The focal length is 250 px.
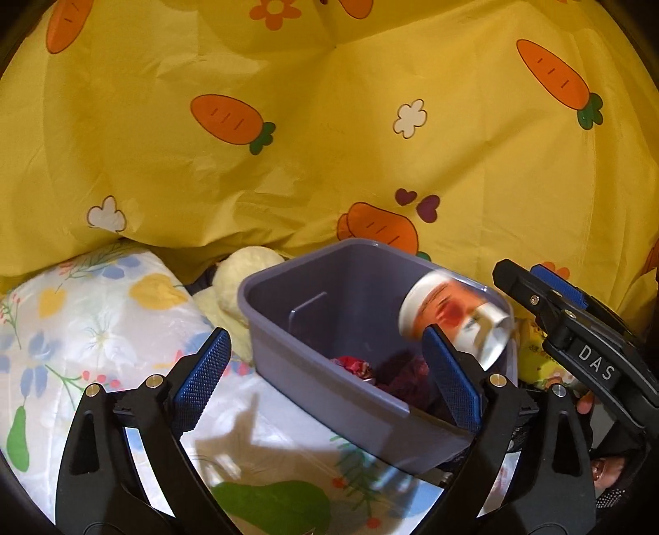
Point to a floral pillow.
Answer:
(103,313)

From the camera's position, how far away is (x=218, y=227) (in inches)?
16.68

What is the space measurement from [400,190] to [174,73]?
16.05 inches

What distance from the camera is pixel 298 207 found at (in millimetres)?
510

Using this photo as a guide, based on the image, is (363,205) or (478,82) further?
(363,205)

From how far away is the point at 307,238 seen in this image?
1.721 ft

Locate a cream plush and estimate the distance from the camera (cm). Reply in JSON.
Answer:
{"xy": [230, 284], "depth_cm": 33.4}

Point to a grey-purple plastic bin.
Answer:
(288, 329)

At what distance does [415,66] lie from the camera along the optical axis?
0.291 m

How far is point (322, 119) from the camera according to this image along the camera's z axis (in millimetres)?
415

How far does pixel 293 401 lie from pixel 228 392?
57mm

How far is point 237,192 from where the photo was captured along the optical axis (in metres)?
0.437

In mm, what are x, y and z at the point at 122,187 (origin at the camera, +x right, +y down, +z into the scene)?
(-276, -101, 244)

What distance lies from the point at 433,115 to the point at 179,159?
40.0 cm

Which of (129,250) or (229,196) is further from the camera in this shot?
(229,196)

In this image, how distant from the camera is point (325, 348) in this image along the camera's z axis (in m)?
0.368

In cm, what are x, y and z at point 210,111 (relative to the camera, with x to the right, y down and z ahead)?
(-18.6, -24.2, 31.8)

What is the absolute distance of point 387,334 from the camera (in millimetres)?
363

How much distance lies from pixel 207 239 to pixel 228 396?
1.016 ft

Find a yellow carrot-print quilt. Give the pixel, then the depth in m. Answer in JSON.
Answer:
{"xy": [330, 144], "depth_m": 0.431}
